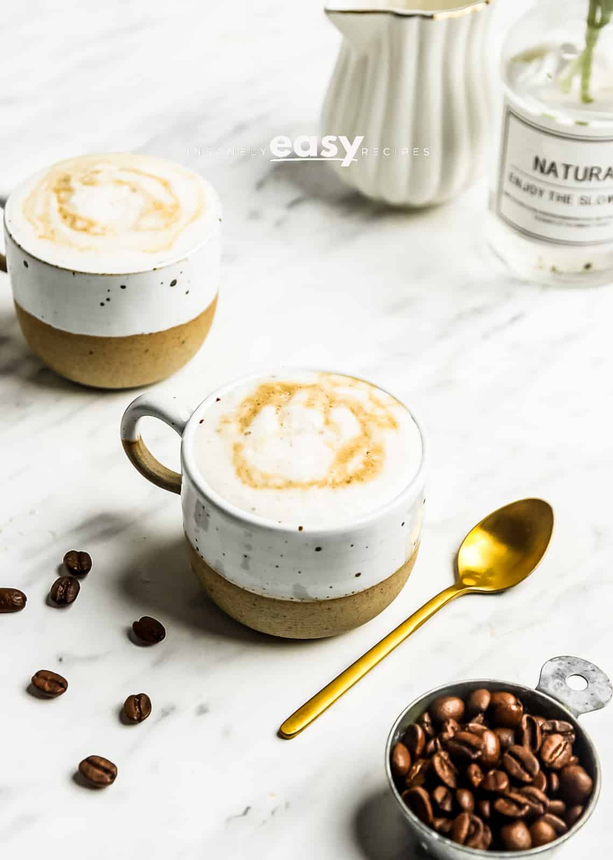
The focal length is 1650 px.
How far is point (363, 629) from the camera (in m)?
0.59
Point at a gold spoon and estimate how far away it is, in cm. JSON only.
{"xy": [475, 574], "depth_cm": 60.8}
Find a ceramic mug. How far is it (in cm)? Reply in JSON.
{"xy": [276, 550], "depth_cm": 54.0}
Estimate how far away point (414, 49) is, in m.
0.73
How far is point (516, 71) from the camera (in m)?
0.72
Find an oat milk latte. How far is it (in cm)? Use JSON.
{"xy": [294, 496], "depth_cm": 54.6}
